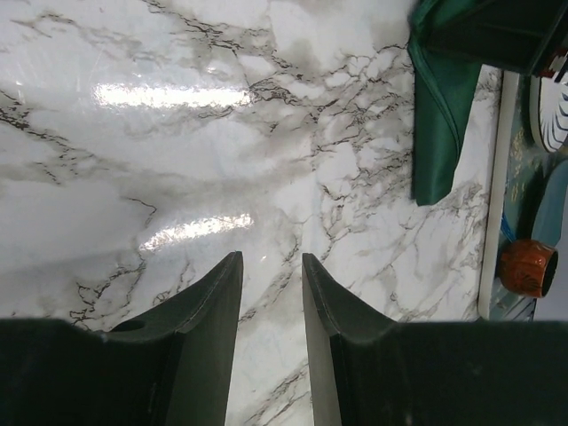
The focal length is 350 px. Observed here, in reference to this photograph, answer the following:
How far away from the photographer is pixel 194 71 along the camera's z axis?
0.169 meters

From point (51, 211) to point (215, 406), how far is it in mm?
105

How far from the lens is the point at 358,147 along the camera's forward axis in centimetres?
26.1

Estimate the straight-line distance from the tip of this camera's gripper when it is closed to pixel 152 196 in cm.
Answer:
6.8

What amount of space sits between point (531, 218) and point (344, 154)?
0.435m

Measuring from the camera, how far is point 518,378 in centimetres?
3.1

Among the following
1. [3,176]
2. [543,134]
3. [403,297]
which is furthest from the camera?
[543,134]

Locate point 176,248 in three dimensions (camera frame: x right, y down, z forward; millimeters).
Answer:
(-57, 16, 181)

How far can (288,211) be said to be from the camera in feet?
0.747

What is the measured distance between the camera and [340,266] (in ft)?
0.901

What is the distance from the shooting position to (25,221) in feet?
0.448

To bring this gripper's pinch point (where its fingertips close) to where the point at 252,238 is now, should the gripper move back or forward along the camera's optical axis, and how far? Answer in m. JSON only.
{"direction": "forward", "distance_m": 0.063}

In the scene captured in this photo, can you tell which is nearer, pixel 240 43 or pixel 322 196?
pixel 240 43

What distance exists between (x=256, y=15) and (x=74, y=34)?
0.091 m

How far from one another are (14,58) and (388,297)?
31.6 cm

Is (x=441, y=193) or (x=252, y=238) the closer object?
(x=252, y=238)

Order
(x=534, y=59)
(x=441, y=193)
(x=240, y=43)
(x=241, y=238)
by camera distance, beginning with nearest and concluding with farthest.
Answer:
(x=240, y=43), (x=241, y=238), (x=534, y=59), (x=441, y=193)

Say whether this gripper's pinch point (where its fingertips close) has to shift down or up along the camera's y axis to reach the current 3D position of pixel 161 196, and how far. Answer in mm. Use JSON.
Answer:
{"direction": "up", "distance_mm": 29}

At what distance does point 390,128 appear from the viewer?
283 millimetres

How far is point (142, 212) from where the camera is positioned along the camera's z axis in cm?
16.6

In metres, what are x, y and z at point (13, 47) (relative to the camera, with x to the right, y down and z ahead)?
(-0.099, -0.061, 0.125)

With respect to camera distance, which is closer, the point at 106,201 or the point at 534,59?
the point at 106,201

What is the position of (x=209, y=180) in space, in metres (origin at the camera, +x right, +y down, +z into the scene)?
(-0.041, -0.020, 0.186)

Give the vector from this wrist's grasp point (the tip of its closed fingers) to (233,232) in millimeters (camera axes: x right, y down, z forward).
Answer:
(-24, -10, 54)

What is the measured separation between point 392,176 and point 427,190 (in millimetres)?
38

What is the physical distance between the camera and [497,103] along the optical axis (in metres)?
0.412

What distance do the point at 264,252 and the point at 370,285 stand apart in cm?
13.0
